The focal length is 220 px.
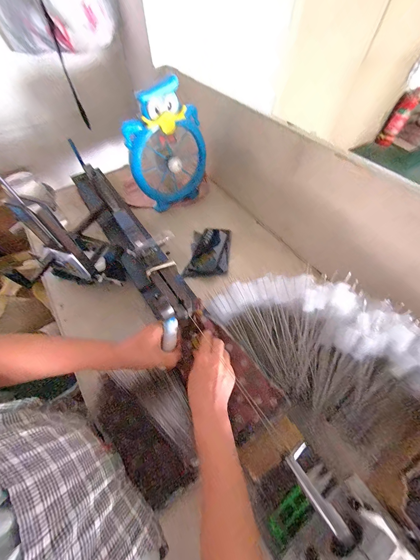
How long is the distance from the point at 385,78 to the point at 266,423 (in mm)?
2549

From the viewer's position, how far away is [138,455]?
373mm

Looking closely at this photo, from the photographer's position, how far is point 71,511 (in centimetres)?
19.8

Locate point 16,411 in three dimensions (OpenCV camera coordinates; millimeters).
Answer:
(-216, 147, 245)

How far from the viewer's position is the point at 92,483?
229mm

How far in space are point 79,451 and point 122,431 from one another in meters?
0.165

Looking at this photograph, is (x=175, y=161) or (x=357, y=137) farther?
(x=357, y=137)

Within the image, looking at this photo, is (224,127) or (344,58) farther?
(344,58)

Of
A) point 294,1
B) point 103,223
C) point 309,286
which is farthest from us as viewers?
point 294,1

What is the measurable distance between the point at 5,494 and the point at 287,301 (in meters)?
0.419

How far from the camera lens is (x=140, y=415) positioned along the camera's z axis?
40.9cm

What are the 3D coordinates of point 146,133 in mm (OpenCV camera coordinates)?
(-159, -367, 550)

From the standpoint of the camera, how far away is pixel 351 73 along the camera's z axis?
1512 millimetres

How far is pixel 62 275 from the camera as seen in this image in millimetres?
542

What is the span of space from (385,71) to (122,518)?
104.93 inches

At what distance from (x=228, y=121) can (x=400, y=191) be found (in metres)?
0.476

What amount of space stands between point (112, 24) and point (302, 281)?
1.015 metres

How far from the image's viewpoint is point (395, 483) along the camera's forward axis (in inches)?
11.80

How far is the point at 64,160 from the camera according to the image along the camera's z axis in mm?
1181

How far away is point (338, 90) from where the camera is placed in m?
1.570

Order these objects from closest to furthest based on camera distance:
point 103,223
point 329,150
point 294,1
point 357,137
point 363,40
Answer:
point 329,150 → point 103,223 → point 294,1 → point 363,40 → point 357,137

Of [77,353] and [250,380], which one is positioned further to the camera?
[250,380]

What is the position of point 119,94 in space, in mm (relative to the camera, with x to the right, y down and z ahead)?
(-436, -898, 1061)
